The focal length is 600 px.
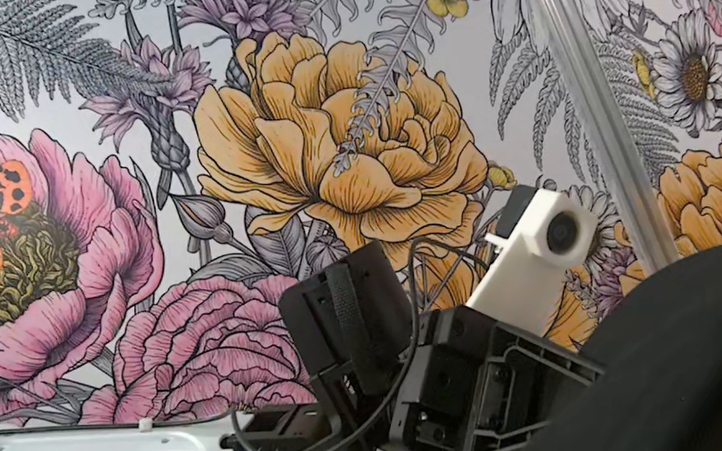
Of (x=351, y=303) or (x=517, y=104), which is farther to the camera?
(x=517, y=104)

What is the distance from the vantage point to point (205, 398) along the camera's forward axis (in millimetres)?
709

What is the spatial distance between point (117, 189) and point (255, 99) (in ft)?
0.58

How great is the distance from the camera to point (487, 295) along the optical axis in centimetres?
31.2

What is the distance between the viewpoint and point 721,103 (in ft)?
1.95

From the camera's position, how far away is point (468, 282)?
74.5cm

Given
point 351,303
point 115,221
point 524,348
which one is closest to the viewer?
point 524,348

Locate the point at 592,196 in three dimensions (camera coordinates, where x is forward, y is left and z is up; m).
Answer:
(0.769, -0.314, 0.036)

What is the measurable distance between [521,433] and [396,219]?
0.50 m

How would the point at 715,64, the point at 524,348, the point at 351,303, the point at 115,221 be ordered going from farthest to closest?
the point at 115,221, the point at 715,64, the point at 351,303, the point at 524,348

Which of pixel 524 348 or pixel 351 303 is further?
pixel 351 303

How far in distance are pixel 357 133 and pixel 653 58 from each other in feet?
1.17

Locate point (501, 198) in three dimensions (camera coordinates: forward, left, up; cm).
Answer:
(75.9, -18.6, 3.0)

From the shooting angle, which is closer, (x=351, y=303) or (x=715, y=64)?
(x=351, y=303)

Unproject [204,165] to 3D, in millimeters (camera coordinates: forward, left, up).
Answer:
(732, 167, 57)

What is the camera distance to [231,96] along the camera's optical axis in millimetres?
741

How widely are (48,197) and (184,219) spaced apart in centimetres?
13.4

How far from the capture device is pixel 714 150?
0.62 m

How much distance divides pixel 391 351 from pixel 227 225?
41.2cm

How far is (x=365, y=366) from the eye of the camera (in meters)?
0.35

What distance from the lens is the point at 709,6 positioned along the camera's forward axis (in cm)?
56.9

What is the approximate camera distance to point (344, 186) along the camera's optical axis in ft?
2.44

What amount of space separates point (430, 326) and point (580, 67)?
0.59 metres
